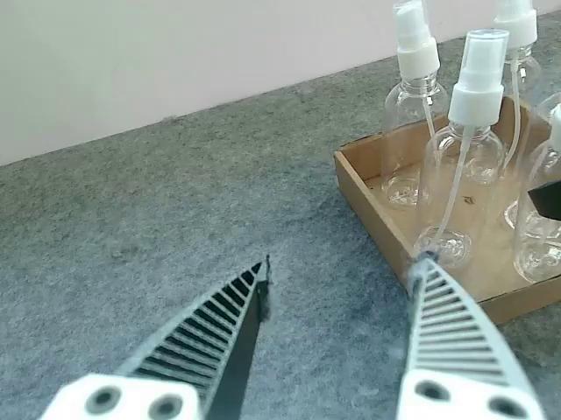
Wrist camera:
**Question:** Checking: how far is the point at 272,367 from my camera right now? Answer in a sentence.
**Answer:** The point at 272,367 lies at roughly 23.8 cm from the camera.

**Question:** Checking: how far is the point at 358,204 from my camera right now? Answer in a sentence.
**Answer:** The point at 358,204 lies at roughly 29.1 cm from the camera.

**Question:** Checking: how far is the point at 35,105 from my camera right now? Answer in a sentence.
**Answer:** The point at 35,105 lies at roughly 42.4 cm from the camera.

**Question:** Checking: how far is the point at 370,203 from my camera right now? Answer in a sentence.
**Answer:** The point at 370,203 lies at roughly 26.2 cm from the camera.

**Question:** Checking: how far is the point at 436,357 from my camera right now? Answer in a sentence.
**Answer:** The point at 436,357 lies at roughly 8.3 cm from the camera.

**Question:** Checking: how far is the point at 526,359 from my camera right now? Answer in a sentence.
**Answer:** The point at 526,359 lies at roughly 21.9 cm from the camera.

